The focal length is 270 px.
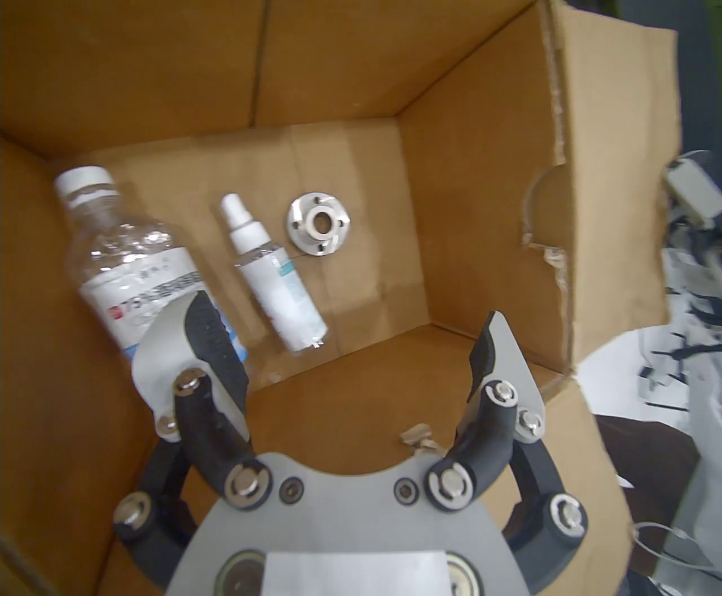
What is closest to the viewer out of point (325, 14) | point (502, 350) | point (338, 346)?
point (502, 350)

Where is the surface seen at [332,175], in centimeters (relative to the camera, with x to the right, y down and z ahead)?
(-1.8, -11.9, 25.6)

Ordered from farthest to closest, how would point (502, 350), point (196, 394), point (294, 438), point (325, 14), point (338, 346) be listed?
1. point (338, 346)
2. point (294, 438)
3. point (325, 14)
4. point (502, 350)
5. point (196, 394)

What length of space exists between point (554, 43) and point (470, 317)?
0.673ft

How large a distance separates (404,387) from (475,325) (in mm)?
97

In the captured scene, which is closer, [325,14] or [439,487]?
[439,487]

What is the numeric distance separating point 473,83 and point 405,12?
9.2cm

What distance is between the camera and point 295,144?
239 millimetres

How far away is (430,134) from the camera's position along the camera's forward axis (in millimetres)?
249

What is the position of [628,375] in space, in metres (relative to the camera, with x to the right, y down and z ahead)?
(1.967, 0.531, 1.781)

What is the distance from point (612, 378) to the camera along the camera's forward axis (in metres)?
1.705

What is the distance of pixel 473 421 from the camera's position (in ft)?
0.258

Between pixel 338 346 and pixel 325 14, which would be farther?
pixel 338 346

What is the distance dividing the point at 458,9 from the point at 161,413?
24.4 centimetres

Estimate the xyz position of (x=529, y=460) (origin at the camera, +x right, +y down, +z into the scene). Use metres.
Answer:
(0.050, 0.045, 0.073)

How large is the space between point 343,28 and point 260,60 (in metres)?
0.049

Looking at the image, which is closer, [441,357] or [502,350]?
[502,350]

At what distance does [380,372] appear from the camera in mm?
241

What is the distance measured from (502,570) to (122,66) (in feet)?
0.748

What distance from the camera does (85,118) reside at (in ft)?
0.477

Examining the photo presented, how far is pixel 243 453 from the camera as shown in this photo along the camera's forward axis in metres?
0.067

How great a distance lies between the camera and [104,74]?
0.389 ft

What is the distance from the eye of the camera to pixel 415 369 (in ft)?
0.763
